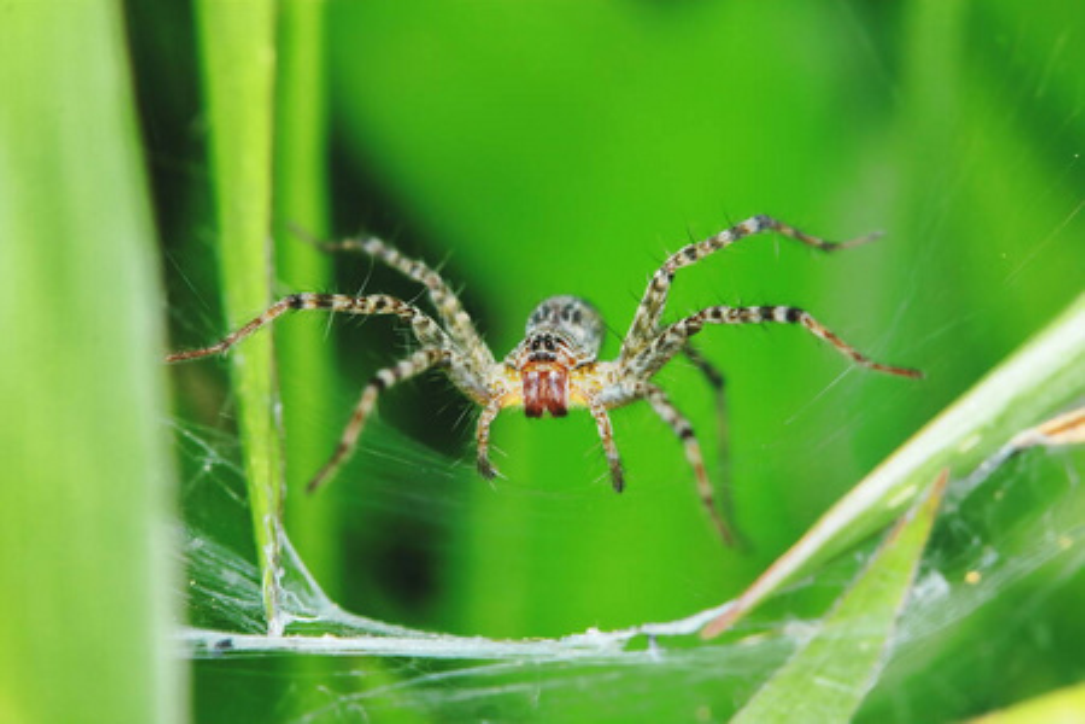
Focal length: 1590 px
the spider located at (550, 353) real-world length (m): 0.03
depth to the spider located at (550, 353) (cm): 6
